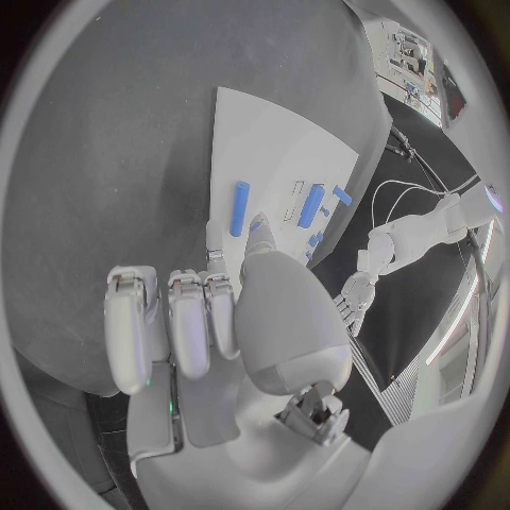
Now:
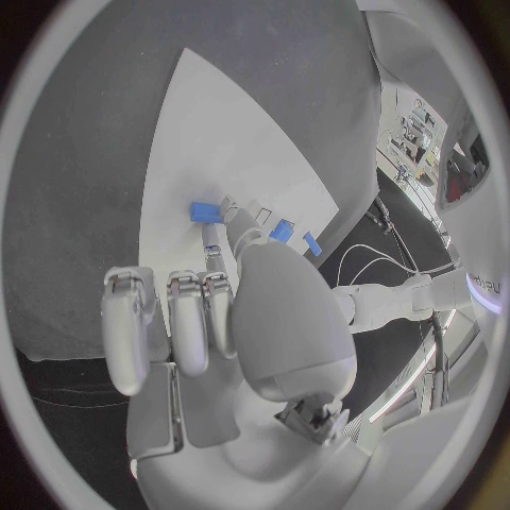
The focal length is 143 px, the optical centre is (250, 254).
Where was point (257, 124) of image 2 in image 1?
[279, 119]
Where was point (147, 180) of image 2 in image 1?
[211, 194]
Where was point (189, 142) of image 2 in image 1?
[236, 155]
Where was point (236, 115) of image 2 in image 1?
[263, 120]
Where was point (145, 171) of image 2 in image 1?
[206, 189]
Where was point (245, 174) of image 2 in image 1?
[279, 161]
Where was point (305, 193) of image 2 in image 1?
[326, 155]
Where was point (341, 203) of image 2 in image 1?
[359, 148]
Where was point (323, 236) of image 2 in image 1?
[350, 185]
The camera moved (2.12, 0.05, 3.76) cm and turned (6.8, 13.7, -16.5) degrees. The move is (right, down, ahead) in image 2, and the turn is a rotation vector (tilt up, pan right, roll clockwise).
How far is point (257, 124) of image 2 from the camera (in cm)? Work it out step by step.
In image 1: (279, 119)
Lens distortion: too large to triangulate
Depth by eye ≈ 10.0 cm
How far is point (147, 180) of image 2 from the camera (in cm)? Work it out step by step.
In image 1: (211, 194)
Lens distortion: too large to triangulate
Depth by eye ≈ 8.2 cm
